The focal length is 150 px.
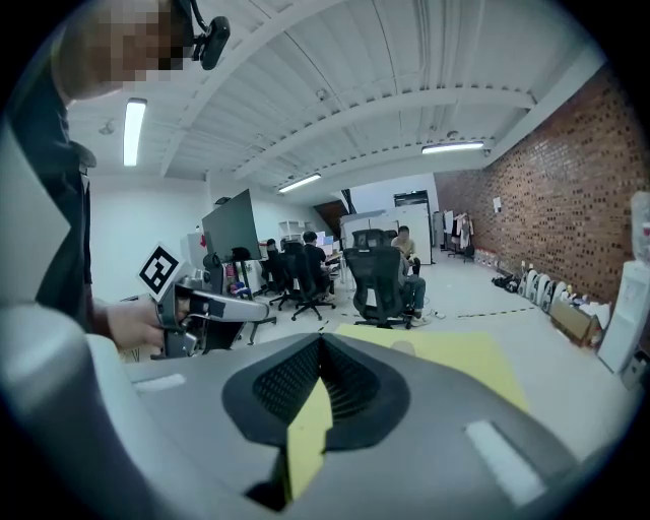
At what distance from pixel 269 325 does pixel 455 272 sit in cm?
403.5

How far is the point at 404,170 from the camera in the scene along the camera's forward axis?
319.2 centimetres

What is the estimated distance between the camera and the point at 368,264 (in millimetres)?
1264

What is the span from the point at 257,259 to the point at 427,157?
4118 millimetres

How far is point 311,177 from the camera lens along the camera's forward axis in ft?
10.120

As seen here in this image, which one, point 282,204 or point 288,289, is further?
point 282,204

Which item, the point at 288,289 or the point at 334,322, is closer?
the point at 334,322

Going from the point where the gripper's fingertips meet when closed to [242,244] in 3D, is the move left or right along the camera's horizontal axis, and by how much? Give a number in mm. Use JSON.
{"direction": "left", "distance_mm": 904}

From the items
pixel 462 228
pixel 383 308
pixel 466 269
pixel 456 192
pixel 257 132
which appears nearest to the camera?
pixel 383 308

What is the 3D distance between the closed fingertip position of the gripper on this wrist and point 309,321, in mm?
2150

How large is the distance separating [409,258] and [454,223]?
10.754ft

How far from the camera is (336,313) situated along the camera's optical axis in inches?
87.43

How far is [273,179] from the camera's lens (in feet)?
12.409

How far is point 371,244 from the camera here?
1.179m

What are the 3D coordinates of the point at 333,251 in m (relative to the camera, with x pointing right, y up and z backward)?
(0.187, 0.147, -3.190)

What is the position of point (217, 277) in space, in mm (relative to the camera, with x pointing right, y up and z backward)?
(-1169, -213, -1469)

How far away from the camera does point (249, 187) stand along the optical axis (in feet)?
11.198

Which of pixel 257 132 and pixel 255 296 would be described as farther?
pixel 255 296

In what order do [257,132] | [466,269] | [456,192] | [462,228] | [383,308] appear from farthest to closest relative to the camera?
1. [456,192]
2. [462,228]
3. [466,269]
4. [257,132]
5. [383,308]

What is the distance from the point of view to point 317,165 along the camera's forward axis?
3.399m

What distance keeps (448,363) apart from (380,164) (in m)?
4.134

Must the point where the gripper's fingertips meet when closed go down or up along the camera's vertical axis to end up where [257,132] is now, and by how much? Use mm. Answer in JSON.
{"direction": "up", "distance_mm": 2046}

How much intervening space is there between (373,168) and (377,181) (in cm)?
41.3

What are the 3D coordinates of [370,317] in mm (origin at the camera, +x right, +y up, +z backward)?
(427, -555, -1351)

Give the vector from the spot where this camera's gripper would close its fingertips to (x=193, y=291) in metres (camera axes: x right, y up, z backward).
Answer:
(-0.167, 0.008, -0.057)

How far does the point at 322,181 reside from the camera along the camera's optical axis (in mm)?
4034

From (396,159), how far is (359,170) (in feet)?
3.173
